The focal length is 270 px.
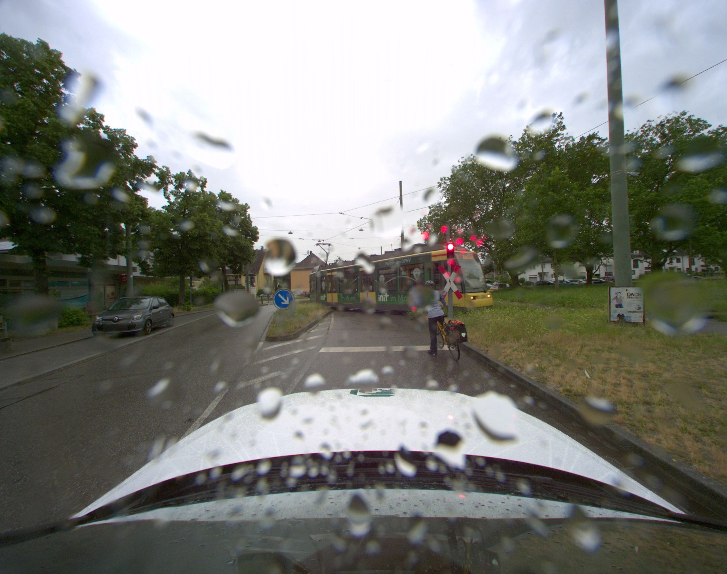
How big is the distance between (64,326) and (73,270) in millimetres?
8674

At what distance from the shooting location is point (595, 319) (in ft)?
23.3

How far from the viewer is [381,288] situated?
1552cm

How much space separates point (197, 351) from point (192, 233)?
1656cm

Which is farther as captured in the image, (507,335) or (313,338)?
(313,338)

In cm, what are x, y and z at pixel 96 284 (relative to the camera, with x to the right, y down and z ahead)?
(-2113, -9, 2109)

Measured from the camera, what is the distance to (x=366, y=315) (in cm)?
1466

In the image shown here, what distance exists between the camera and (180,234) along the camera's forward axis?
20.6m

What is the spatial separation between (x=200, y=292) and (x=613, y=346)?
36.4m

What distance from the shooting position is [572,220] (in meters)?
19.8

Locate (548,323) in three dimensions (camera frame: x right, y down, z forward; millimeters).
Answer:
(4804, 990, 7270)

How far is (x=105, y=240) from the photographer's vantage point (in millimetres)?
15179

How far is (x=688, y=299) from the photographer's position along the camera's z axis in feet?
35.6

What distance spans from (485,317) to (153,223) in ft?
74.0

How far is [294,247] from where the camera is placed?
885 cm

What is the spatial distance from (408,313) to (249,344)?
6.76m

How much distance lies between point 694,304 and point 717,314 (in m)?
2.15

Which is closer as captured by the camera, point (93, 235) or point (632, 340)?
point (632, 340)

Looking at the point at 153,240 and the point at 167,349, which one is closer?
the point at 167,349

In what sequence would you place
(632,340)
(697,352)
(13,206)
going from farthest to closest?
(13,206) > (632,340) > (697,352)

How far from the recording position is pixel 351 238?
24.2 metres

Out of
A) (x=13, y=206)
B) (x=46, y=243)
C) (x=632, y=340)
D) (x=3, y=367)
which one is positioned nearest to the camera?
(x=632, y=340)

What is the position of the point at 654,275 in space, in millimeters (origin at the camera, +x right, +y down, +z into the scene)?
(34582, -1130, 32930)
